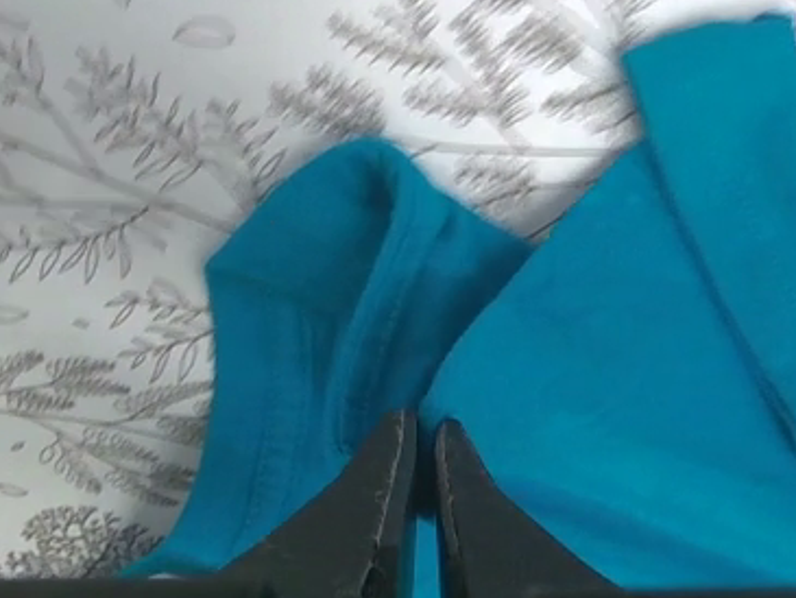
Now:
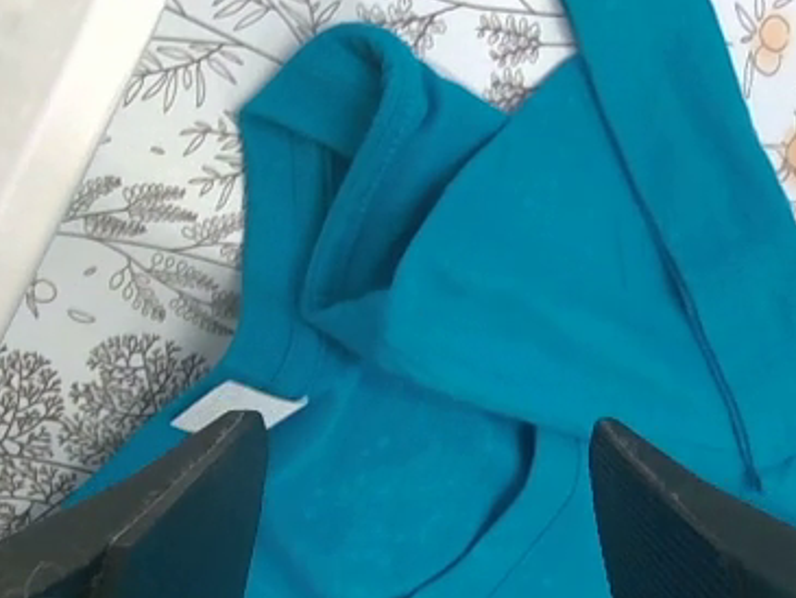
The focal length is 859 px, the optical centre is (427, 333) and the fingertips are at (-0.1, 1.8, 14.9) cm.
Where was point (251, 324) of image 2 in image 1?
[206, 490]
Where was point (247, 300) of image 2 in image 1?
[204, 466]
